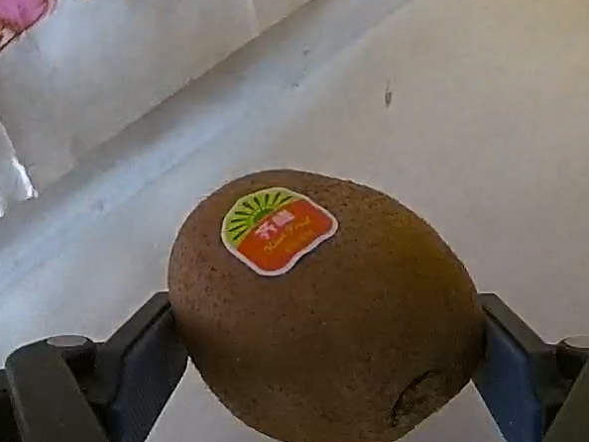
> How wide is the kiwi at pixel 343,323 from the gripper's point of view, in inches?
1.8 in
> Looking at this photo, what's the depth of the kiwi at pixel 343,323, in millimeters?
108 mm
